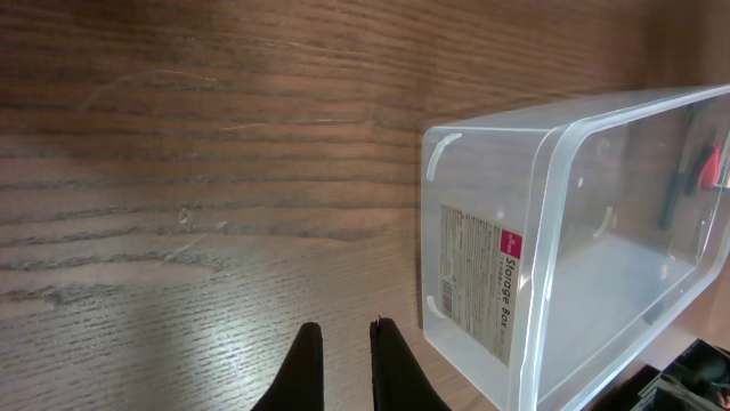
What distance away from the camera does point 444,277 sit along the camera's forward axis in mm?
236

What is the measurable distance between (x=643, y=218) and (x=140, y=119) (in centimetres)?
57.4

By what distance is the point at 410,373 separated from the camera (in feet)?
0.211

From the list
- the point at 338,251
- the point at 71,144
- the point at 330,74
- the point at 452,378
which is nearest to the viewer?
the point at 71,144

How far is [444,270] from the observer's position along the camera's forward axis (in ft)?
0.769

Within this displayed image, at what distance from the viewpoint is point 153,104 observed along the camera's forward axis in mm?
150

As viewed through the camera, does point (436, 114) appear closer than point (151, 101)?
No

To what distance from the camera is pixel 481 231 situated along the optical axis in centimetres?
19.5

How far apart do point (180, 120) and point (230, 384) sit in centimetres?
14.3

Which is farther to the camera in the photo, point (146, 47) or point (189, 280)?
point (189, 280)

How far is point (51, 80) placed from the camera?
13.1 centimetres

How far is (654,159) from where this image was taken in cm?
45.2

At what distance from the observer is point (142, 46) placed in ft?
0.468

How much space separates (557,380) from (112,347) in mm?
258

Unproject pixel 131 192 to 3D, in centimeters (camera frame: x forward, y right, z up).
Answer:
(15.3, -9.8, 0.6)

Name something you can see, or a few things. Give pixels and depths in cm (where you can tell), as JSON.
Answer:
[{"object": "white label", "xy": [473, 283], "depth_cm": 20.8}, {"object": "pink square", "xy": [511, 242], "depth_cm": 17.5}, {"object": "clear container", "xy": [606, 246]}]

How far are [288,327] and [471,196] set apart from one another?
12.8 cm

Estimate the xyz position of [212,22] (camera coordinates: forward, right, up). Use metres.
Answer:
(0.154, -0.065, 0.077)
